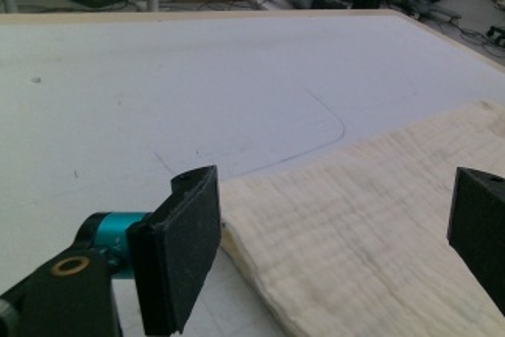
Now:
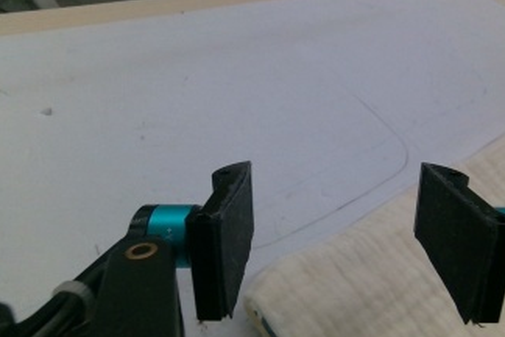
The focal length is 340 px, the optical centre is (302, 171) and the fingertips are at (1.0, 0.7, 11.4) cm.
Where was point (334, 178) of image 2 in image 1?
[280, 141]
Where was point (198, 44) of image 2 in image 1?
[173, 44]
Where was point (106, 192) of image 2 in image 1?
[87, 137]
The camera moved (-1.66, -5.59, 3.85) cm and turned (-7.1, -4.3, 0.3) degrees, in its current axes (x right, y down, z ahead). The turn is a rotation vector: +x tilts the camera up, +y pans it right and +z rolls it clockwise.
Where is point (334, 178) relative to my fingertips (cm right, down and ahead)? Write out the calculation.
In image 1: (280, 141)
Lens distortion: small
Without the rotation = (280, 141) rotated by (7.1, 4.3, -0.3) degrees = (305, 98)
Shift in y = 98 - 178 = -80 px
Pixels from centre = 98 - 171 = -73 px
Depth = (focal length · move down - pixels from centre · move ahead) / shift = (340 · (-5.59) - (-73) · 3.85) / (-80) = (-1900.6 - (-281.05)) / (-80) = -1619.55 / (-80) = 20.2 cm
Right of the camera = (x - centre x) · depth / focal length = (334 - 302) · 20.2 / 340 = 1.9 cm
Down from the camera = (y - centre y) · depth / focal length = (178 - 171) · 20.2 / 340 = 0.4 cm
Offset = (right, down, depth) - fingertips = (1.9, 0.4, 20.2) - (1.0, 0.7, 11.4) = (0.9, -0.3, 8.8) cm
Between the fingers? no
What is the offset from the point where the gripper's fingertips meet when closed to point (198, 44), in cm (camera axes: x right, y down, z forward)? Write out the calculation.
In image 1: (173, 44)
Lens distortion: small
Without the rotation = (173, 44) rotated by (7.1, 4.3, -0.3) degrees = (194, -2)
Shift in y = -2 - 44 = -46 px
Pixels from centre = -2 - 171 = -173 px
Depth = (focal length · move down - pixels from centre · move ahead) / shift = (340 · (-5.59) - (-173) · 3.85) / (-46) = (-1900.6 - (-666.05)) / (-46) = -1234.55 / (-46) = 26.8 cm
Right of the camera = (x - centre x) · depth / focal length = (198 - 302) · 26.8 / 340 = -8.2 cm
Down from the camera = (y - centre y) · depth / focal length = (44 - 171) · 26.8 / 340 = -10.0 cm
Offset = (right, down, depth) - fingertips = (-8.2, -10.0, 26.8) - (1.0, 0.7, 11.4) = (-9.2, -10.7, 15.4) cm
Between the fingers? no
